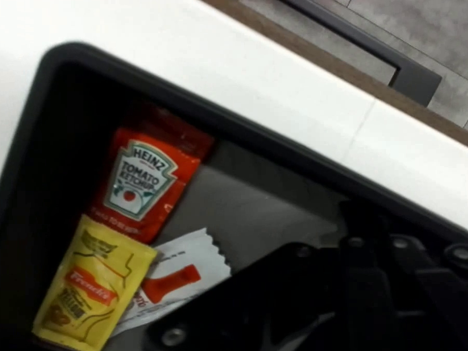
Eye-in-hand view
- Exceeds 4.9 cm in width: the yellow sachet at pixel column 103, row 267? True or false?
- false
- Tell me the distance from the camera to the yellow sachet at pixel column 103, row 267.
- 18 cm
